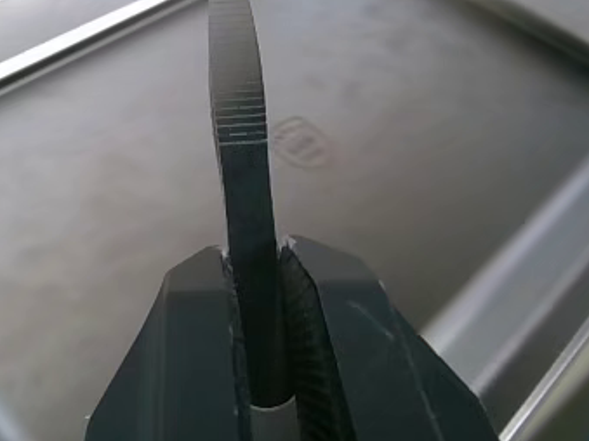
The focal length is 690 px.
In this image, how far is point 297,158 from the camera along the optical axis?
232 millimetres

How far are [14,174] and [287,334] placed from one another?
0.485 ft

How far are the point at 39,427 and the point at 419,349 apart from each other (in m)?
0.114

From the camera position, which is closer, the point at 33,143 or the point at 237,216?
the point at 237,216

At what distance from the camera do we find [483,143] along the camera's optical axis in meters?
0.251

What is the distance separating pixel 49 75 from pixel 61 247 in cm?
7.7

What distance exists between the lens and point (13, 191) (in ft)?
0.667

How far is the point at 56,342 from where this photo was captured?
0.174 m

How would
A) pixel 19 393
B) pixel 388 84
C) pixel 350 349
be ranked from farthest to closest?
pixel 388 84, pixel 19 393, pixel 350 349

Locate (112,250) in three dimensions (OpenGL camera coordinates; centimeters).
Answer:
(-5.3, -0.9, -19.6)

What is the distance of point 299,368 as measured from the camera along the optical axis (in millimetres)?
86

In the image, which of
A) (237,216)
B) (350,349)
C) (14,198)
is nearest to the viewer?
(350,349)

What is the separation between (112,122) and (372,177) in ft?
0.296

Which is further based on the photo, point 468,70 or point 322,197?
point 468,70

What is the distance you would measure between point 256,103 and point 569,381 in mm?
132

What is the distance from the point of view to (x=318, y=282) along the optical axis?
3.16 inches

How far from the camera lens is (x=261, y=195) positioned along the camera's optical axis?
0.320 ft

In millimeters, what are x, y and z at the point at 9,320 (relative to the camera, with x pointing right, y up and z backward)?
(-76, -27, -175)

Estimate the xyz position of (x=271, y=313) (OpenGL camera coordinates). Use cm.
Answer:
(-0.3, -1.2, -9.4)

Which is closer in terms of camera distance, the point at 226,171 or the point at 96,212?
the point at 226,171

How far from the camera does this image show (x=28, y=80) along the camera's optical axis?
0.229 m

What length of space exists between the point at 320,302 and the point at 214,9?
0.071 m

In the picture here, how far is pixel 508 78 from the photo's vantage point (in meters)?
0.275
